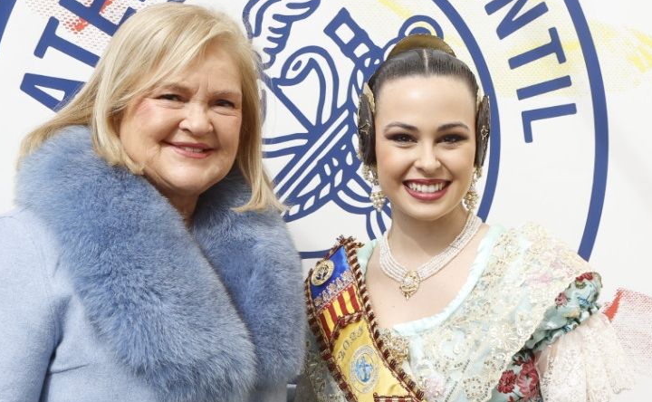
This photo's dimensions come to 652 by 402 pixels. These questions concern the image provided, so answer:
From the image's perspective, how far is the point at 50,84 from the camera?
192 cm

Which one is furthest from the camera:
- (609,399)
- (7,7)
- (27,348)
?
(7,7)

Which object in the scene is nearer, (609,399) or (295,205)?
(609,399)

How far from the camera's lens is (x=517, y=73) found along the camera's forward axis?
2163mm

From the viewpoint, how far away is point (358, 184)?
81.8 inches

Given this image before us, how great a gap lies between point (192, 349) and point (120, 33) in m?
0.38

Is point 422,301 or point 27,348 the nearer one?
point 27,348

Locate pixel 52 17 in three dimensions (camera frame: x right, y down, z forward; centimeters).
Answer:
(-41, -27, 191)

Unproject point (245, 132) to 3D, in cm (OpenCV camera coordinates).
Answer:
(-10, -9, 160)

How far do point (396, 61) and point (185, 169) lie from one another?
1.20 ft

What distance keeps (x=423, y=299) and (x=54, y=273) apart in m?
0.51

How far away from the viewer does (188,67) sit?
1.46 meters

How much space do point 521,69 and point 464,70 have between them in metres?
0.54

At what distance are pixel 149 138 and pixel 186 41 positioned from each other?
0.12 m

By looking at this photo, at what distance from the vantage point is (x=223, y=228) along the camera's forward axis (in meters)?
1.54

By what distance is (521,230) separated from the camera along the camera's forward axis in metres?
1.66

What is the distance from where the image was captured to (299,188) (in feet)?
6.72

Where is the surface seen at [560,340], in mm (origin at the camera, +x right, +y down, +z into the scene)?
(293, 175, 1584)

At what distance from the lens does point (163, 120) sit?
144cm

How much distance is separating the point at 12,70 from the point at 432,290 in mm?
720

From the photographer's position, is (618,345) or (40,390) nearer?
(40,390)

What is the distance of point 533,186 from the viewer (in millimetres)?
2167

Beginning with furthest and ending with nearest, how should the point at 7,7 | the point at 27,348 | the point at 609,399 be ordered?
the point at 7,7, the point at 609,399, the point at 27,348
